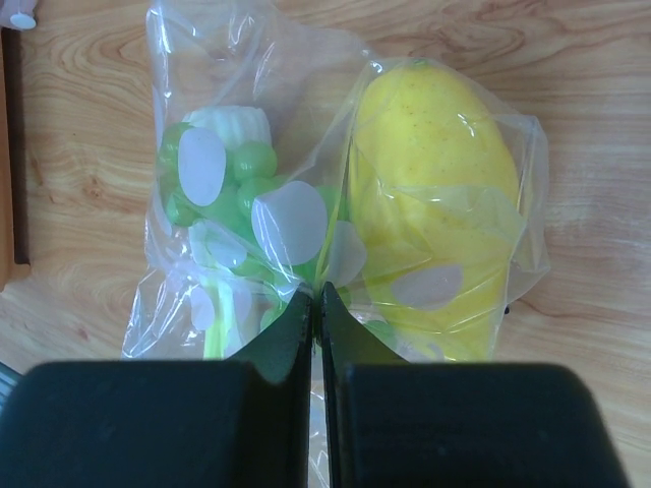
How far does the camera sit from the green grapes seen at (249, 161)? 17.6 cm.
I want the depth gap: how far behind the lemon seen at (437, 183) is the spot at (24, 256)? 26.9 cm.
For this image, determine the depth of the spot at (27, 160). 36.7 cm.
What's the distance from my viewpoint to the spot at (628, 136)? 14.5 cm.
Say which is nearer to the lens: the spot at (497, 150) or the spot at (68, 183). The spot at (497, 150).
